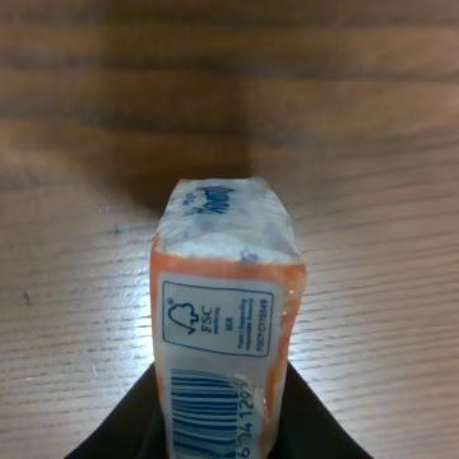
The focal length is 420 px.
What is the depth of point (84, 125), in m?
0.12
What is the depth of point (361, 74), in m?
0.12
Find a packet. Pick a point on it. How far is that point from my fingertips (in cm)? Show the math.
Where the fingertips would meet: pixel (212, 376), depth ≈ 9.5 cm
Packet: pixel (228, 272), depth ≈ 6.1 cm
Ahead = object depth − fingertip depth = 6.1 − 9.5 = -3.4 cm
Right of the fingertips ≈ 0.3 cm
Down from the fingertips ≈ -2.8 cm
Straight-line distance = √(ahead² + right² + down²) = √((-3.4)² + 0.3² + (-2.8)²) = 4.4 cm
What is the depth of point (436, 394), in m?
0.15
